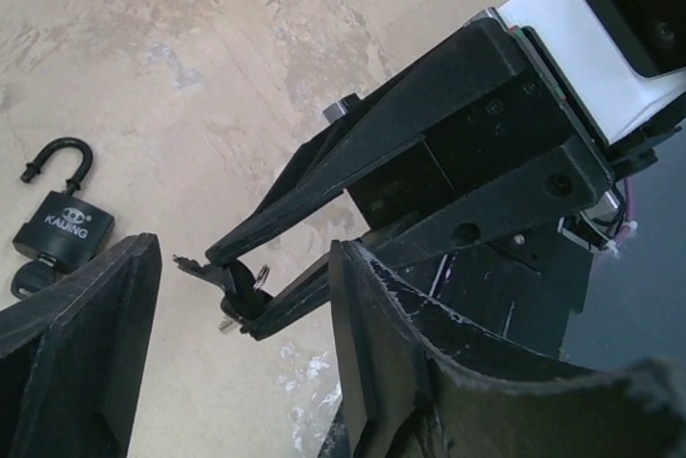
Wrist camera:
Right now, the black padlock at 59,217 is 275 millimeters from the gripper tips.
